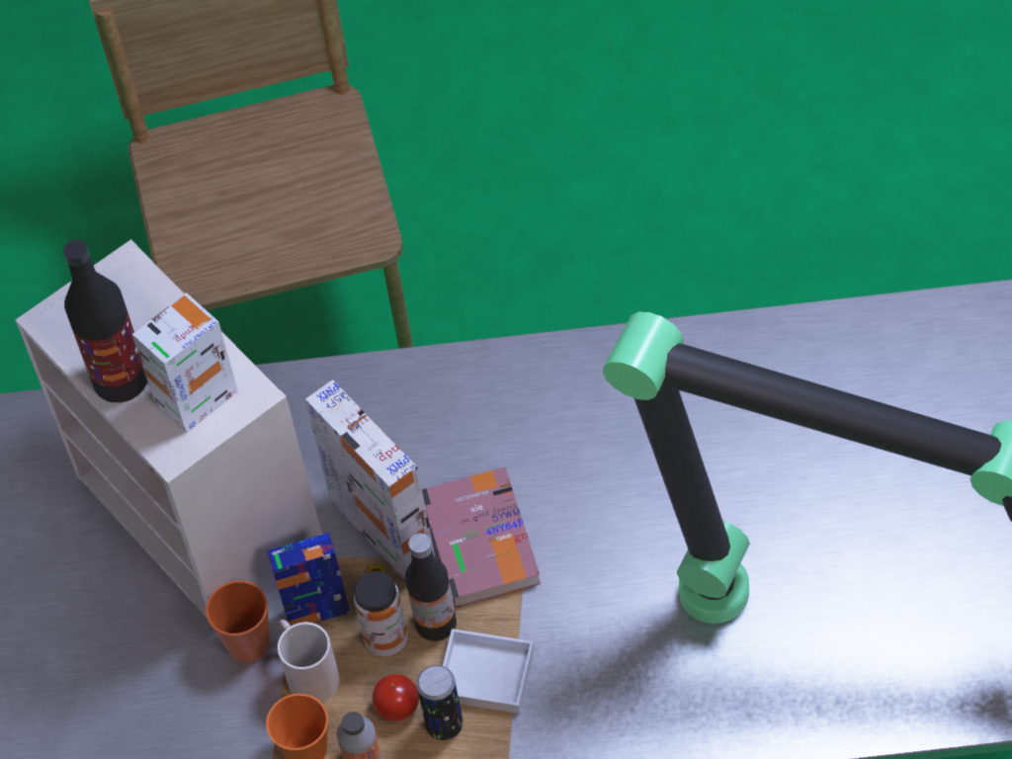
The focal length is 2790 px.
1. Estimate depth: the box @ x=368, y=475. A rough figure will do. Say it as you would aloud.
Three hundred eighty-five centimetres
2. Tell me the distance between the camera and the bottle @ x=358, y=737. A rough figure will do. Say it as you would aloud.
Three hundred eighty centimetres
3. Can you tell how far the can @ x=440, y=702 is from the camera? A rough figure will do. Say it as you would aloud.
Three hundred seventy-nine centimetres
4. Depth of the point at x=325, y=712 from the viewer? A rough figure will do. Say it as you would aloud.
Three hundred eighty-three centimetres
